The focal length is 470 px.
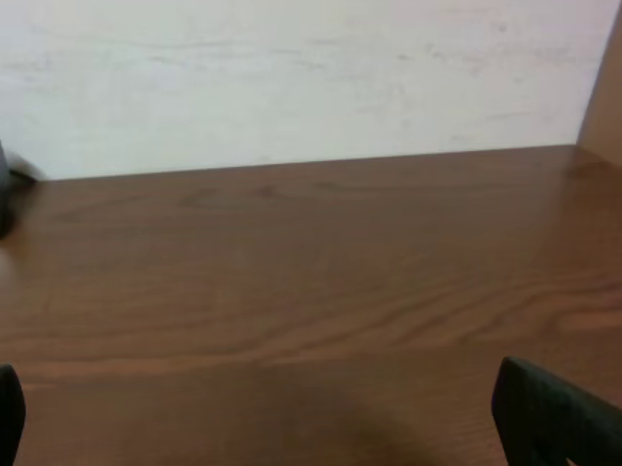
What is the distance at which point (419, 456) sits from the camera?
0.267 metres

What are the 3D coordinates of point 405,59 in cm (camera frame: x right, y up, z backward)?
(11.3, 21.2, -58.9)

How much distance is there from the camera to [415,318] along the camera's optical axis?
1.214 ft

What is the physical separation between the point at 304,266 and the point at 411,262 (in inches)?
3.79

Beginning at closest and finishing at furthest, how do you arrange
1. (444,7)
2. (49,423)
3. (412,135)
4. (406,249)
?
(49,423) < (406,249) < (444,7) < (412,135)

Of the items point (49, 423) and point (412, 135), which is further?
point (412, 135)

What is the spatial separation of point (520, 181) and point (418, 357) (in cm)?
35.3

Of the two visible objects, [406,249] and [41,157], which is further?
[41,157]

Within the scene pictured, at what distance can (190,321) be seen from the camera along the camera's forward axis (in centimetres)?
35.0

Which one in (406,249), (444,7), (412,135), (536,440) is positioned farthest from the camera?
(412,135)

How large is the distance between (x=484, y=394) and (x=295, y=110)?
400 millimetres

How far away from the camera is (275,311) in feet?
1.204

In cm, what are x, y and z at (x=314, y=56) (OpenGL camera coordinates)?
(0.3, 21.0, -56.1)

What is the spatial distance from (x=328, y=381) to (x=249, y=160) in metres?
0.368

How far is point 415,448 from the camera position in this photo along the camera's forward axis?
27.1cm

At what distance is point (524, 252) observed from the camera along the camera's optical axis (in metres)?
0.461

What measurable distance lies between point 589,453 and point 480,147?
0.651 meters

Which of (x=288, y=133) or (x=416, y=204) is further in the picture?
(x=288, y=133)

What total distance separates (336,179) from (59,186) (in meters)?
0.343

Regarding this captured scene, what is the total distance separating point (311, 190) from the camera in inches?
21.89

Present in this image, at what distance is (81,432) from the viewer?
0.260 metres

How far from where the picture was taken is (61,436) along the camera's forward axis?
0.256 metres

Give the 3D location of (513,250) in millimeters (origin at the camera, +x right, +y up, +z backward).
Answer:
(186, -17, -462)
